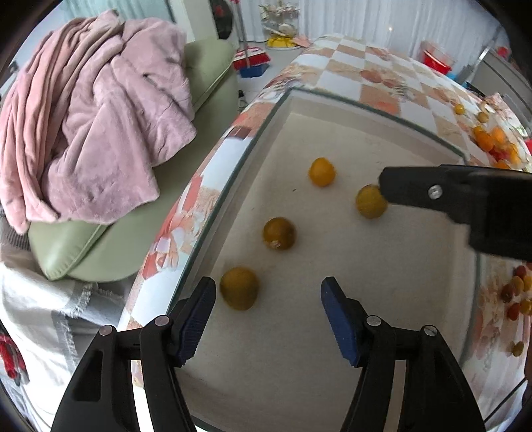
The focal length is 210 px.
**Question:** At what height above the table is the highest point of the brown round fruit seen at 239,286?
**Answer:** Its top is 2.3 cm up.

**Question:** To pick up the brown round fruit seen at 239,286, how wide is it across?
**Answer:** 2.6 cm or so.

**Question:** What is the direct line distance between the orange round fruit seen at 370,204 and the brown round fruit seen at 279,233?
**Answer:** Around 6.9 cm, point to point.

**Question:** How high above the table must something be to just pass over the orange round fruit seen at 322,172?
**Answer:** Its top is 2.3 cm up.

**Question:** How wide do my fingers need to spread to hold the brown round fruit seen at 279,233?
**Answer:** roughly 2.3 cm

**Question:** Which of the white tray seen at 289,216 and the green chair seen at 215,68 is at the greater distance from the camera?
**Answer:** The green chair lies farther out.

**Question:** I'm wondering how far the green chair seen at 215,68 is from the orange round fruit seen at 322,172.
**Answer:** Close to 64.5 cm.

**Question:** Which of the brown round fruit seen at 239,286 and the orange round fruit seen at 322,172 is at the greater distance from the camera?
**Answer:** Looks like the orange round fruit.

